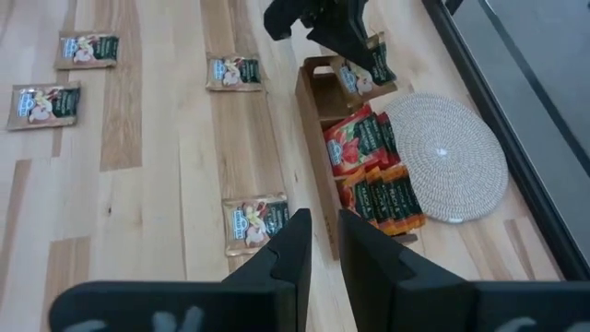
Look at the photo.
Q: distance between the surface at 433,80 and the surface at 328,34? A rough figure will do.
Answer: About 24 cm, straight-line.
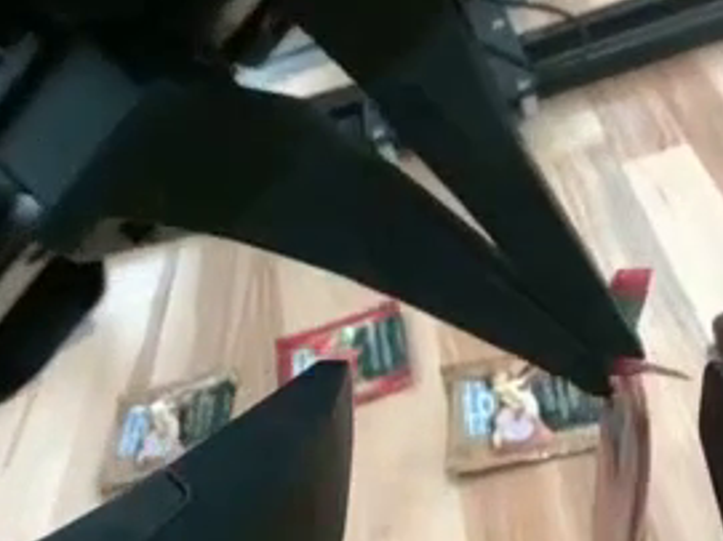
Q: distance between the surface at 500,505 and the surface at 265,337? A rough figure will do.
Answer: About 20 cm, straight-line.
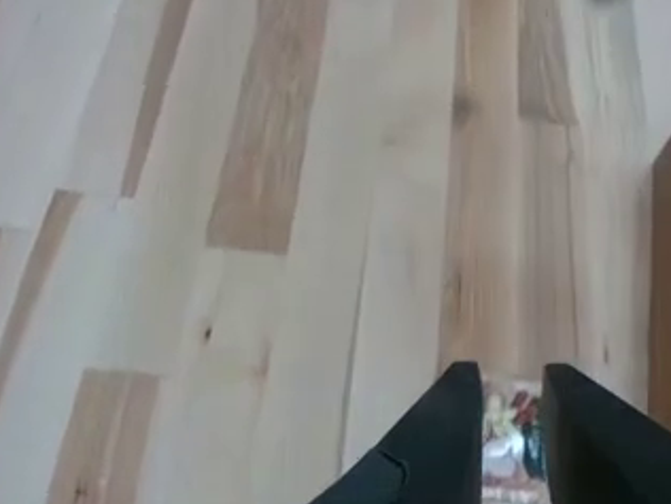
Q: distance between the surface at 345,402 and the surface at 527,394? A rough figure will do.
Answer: About 10 cm, straight-line.
